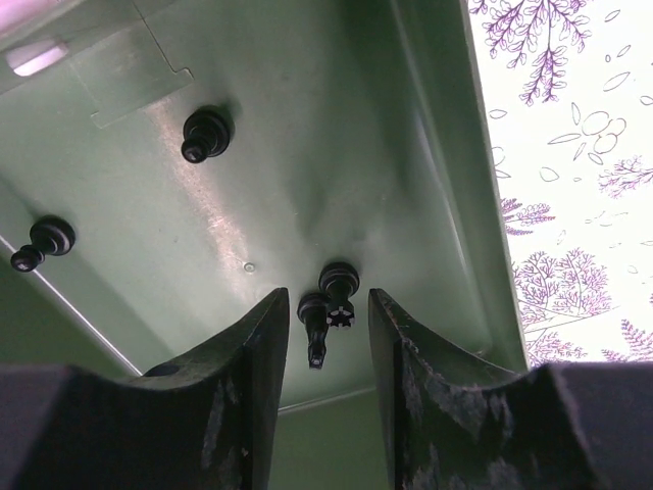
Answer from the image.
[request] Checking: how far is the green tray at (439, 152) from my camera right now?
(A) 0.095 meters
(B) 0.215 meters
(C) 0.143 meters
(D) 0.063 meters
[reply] C
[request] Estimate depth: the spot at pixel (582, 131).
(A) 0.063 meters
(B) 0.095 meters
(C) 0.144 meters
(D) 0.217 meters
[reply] C
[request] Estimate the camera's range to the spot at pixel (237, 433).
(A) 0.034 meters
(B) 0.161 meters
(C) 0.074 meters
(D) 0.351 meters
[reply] C
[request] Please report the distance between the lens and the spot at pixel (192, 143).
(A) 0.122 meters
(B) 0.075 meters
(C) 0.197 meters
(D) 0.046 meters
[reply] A
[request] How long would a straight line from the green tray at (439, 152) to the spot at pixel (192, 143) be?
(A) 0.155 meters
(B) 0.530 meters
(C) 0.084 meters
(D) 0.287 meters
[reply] C
